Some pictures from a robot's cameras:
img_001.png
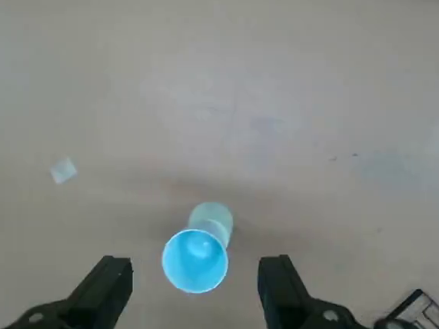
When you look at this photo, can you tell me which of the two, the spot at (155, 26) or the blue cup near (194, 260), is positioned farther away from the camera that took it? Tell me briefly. The spot at (155, 26), I'd say.
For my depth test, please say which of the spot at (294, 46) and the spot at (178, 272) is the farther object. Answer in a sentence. The spot at (294, 46) lies farther out.
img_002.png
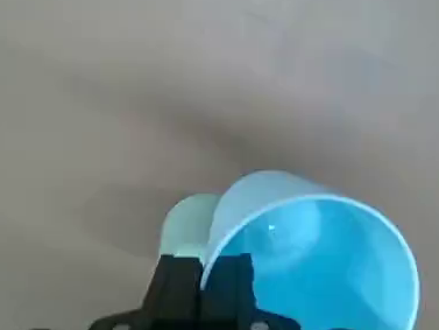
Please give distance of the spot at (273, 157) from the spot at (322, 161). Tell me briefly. Roughly 4.1 cm.
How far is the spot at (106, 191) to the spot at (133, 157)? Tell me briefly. About 4.0 cm, straight-line.
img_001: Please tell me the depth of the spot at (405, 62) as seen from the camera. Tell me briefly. Around 48.0 cm.
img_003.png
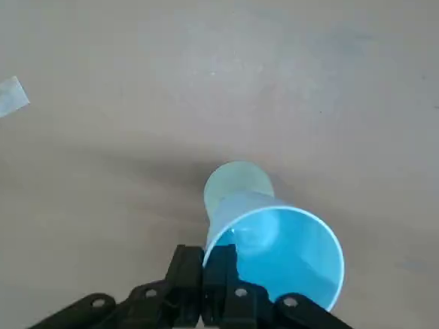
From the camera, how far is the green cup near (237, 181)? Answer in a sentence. That's 31.2 cm.
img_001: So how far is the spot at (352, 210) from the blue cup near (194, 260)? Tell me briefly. ~28.1 cm
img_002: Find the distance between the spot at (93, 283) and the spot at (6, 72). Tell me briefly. Around 20.2 cm, point to point.
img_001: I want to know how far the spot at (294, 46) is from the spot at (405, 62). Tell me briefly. Just about 18.2 cm.
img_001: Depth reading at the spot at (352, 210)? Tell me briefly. Looks like 50.2 cm.
